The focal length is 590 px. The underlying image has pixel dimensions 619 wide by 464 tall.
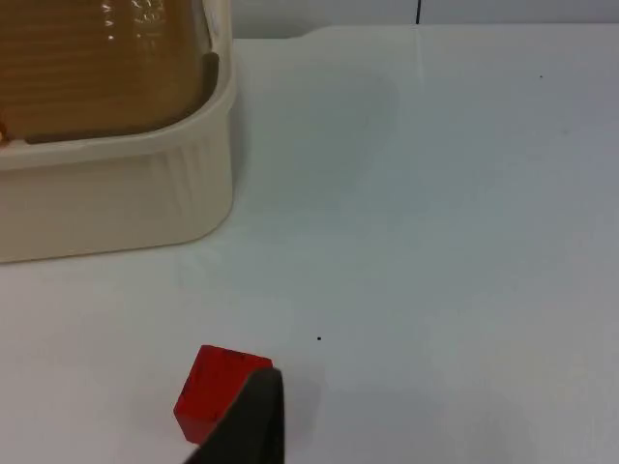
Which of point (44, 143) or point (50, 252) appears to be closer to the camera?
point (44, 143)

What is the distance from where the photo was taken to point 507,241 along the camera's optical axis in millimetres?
508

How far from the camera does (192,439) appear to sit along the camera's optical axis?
39.4cm

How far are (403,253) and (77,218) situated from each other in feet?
0.873

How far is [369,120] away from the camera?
0.622m

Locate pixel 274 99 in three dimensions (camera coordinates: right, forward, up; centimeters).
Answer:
(-3.8, 65.2, 16.6)

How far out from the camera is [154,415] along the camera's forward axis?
41.6 cm

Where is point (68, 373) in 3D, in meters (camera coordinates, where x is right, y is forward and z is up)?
(-0.178, 0.440, -0.093)

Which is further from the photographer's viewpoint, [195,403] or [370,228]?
[370,228]

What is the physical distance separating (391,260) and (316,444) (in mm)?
170

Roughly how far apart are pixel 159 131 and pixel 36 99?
0.080 m

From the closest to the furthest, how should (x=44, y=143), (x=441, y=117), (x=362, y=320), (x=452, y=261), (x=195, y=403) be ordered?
1. (x=195, y=403)
2. (x=44, y=143)
3. (x=362, y=320)
4. (x=452, y=261)
5. (x=441, y=117)

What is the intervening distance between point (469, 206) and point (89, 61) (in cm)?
33.5

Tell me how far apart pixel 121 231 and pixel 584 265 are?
38.2 cm

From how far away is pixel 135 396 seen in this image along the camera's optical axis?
42.6cm

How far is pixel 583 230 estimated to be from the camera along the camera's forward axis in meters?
0.513

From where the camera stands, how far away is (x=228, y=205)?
1.732 feet

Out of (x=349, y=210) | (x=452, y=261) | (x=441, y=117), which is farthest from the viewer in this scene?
(x=441, y=117)

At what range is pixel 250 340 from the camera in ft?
1.483

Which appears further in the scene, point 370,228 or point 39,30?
point 370,228

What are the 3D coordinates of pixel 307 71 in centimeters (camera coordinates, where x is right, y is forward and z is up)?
(-0.2, 68.4, 20.6)

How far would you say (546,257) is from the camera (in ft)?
1.624

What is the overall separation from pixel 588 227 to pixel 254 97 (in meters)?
0.365
